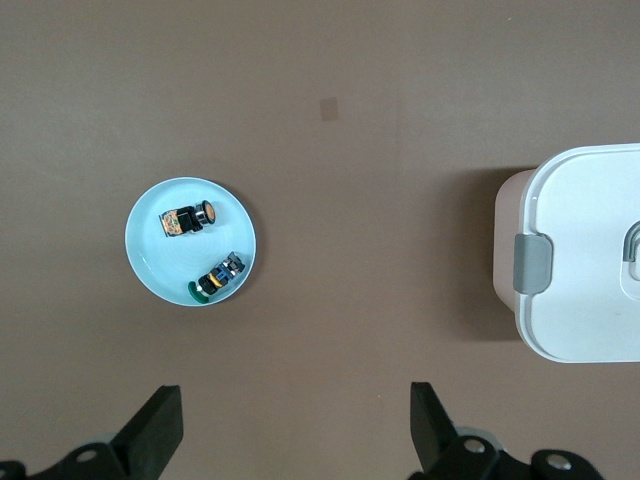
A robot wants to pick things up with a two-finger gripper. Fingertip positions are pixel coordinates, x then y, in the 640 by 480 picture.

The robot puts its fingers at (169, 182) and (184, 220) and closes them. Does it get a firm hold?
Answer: No

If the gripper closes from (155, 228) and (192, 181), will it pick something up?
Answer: No

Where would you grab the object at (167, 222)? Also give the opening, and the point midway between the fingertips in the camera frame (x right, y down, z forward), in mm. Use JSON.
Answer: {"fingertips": [[184, 199], [197, 238]], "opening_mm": 57, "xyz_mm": [-188, -35, 551]}

